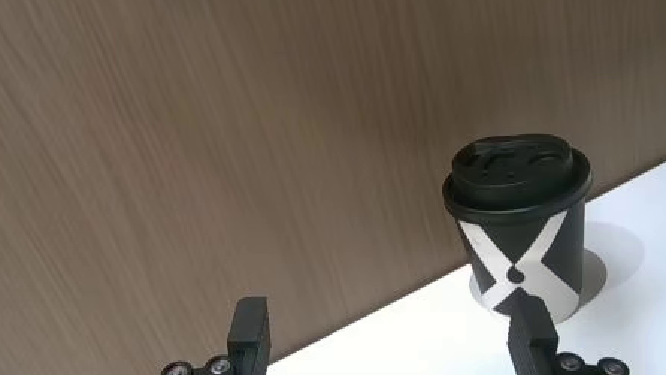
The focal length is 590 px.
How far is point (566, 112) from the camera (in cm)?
46.8
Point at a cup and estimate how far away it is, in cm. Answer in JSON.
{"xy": [514, 188], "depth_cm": 33.0}
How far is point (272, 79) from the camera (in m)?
0.359
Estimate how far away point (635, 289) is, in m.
0.394
